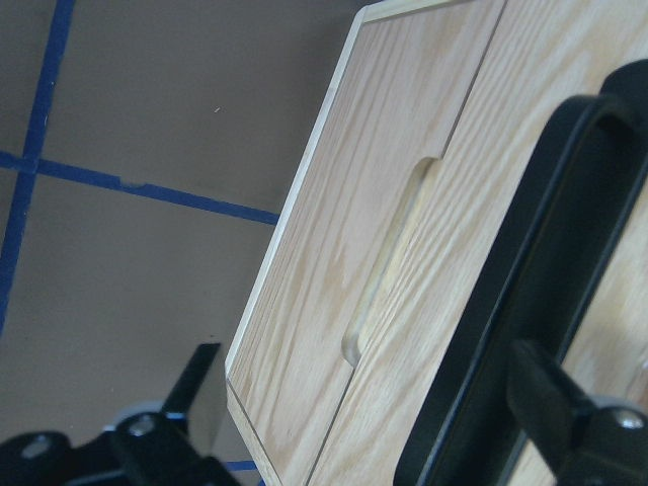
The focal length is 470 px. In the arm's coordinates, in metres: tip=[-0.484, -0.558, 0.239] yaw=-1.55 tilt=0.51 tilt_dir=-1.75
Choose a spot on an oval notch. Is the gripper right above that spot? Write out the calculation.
Oval notch: at (390, 263)
Where the gripper would land: (202, 212)
Gap right in the picture ~ 0.065 m
Gap up in the picture ~ -0.004 m
Picture right, in the arm's axes = (cos(yaw), sin(yaw)) = (cos(-1.55), sin(-1.55)) = (0.021, -1.000)
Picture up, in the arm's axes = (-sin(yaw), cos(yaw)) = (1.000, 0.021)
Move = gap right * picture right + gap up * picture up = 0.065 * (0.021, -1.000) + (-0.004) * (1.000, 0.021) = (-0.003, -0.065) m
Target = tip + move = (-0.484, -0.558) + (-0.003, -0.065) = (-0.487, -0.623) m
Length of the move = sqrt((-0.003)**2 + (-0.065)**2) = 0.065 m
Lined up (within 0.02 m)? 0.065 >= 0.02, so no
